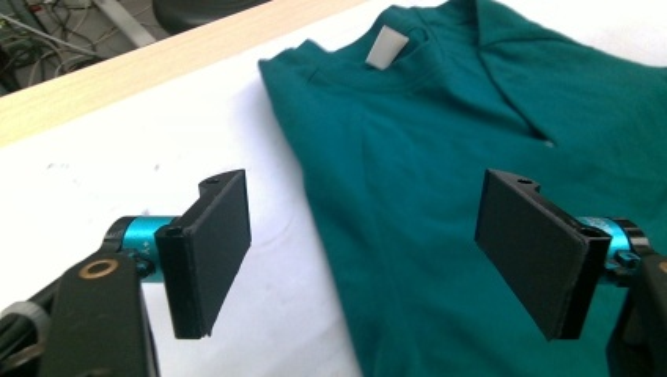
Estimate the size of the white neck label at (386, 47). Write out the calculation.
Real size ≈ 2.8 cm
Edge pixels: (376, 68), (395, 32)
Apparent size = sqrt((395 - 376)^2 + (68 - 32)^2) = 41 px
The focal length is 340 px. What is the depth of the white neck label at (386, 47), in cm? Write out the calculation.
Distance from the camera = focal length * real size / apparent size = 340 * 2.8 / 41 = 23.2 cm
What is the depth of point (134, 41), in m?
1.240
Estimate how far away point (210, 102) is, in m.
0.230
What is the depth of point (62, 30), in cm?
133.0
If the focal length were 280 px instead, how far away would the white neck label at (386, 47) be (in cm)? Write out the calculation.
Distance from the camera = focal length * real size / apparent size = 280 * 2.8 / 41 = 19.1 cm
